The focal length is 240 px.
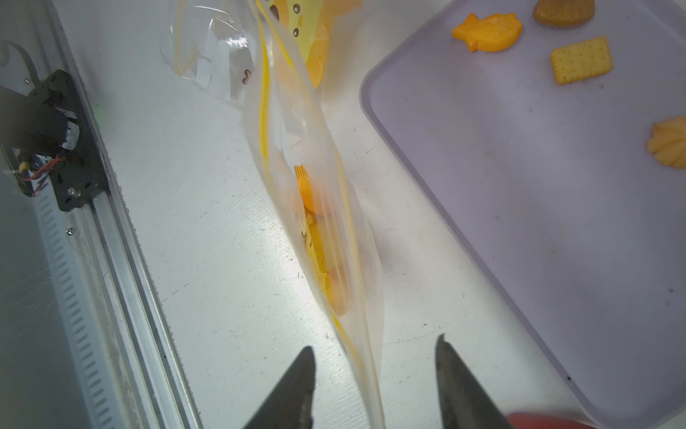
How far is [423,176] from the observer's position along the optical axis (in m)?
0.257

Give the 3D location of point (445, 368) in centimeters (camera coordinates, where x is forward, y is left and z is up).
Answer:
(8.2, -3.1, -4.7)

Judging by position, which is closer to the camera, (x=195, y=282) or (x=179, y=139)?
(x=195, y=282)

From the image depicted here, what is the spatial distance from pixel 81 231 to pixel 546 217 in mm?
571

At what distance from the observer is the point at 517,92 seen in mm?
253

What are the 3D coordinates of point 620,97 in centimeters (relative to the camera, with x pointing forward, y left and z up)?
(23.6, -26.3, 11.4)

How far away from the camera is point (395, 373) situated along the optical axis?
23.4 centimetres

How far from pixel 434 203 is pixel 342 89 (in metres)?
0.166

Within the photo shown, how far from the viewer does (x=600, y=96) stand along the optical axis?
23.9cm

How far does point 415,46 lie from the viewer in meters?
0.280

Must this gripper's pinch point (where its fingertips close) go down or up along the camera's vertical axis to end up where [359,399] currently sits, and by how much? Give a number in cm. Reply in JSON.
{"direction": "down", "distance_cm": 11.5}

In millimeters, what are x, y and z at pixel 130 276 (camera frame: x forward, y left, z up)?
(309, 288, -67)

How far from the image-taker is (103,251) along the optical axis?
32.2 centimetres

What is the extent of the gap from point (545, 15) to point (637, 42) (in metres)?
0.092

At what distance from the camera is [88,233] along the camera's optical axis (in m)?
0.329

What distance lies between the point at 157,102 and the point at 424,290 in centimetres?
42.0

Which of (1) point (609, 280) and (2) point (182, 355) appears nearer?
(1) point (609, 280)

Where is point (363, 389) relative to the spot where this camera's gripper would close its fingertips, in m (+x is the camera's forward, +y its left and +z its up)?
(0.138, -0.004, -0.102)

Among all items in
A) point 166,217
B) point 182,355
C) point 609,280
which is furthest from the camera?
point 166,217

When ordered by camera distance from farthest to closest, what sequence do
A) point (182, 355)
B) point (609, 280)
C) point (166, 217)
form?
point (166, 217) > point (182, 355) > point (609, 280)

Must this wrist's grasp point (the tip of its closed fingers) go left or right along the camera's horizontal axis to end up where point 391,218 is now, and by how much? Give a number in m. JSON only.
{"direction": "right", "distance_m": 0.036}

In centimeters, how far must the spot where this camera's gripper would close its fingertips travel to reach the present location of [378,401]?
17.5

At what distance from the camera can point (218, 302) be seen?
0.920 ft

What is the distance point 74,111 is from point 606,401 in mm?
698

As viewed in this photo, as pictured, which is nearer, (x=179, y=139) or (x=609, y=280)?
(x=609, y=280)

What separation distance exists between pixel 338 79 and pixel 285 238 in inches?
7.45

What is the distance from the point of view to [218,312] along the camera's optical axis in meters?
0.279
